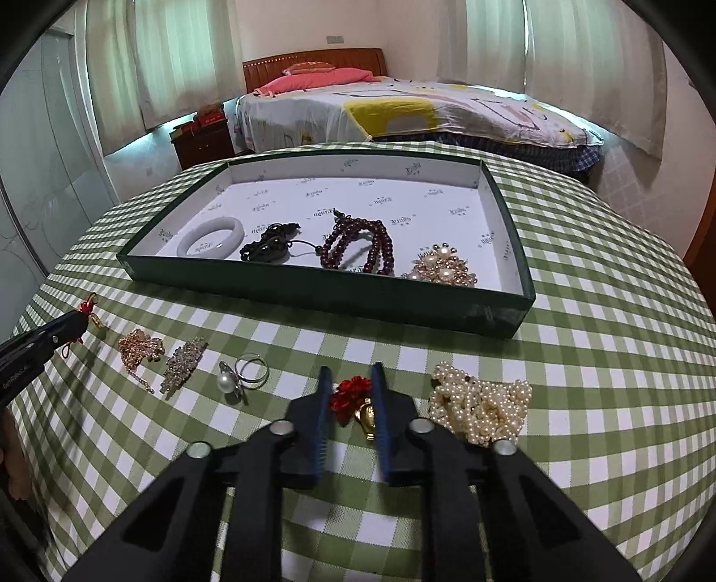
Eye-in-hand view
### Please compute the straight-line distance between the nightstand at 202,141 and the rhinestone clip at 186,363. I need it in cm. No need to be exact. Tell me briefly.
Just about 218 cm.

### In this image, which is closer: the nightstand at 202,141 or the bed at 403,112? Tell me briefly.
The bed is the nearer one.

### How far from the camera would you say the green tray at 313,287 is? I need it in cm. No need to be exact. Tell me briefly.
Somewhere near 15 cm.

### Tell me which of the rhinestone clip at 186,363 and the point at 535,263 sits nearer to the lens. Tell me briefly.
The rhinestone clip at 186,363 is closest.

### Of the point at 386,464 and the point at 250,115, which sits deeper in the scene? Tell me briefly.
The point at 250,115 is further.

### How far back from the point at 290,399 is the point at 170,324 along the optical axis? I need it in cm. No need to be exact. Tell me briefly.
4 cm.

